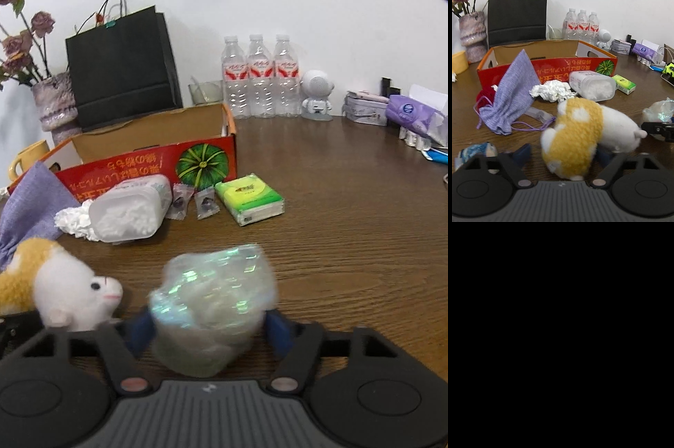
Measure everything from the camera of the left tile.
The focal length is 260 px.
[INFO] estimated width of the green tissue pack at (250, 200): 5.4 centimeters
[INFO] the green tissue pack at (250, 200) distance from the wooden table at (365, 241): 11.9 centimeters
[INFO] viewer distance to the green tissue pack at (250, 200): 24.2 centimeters
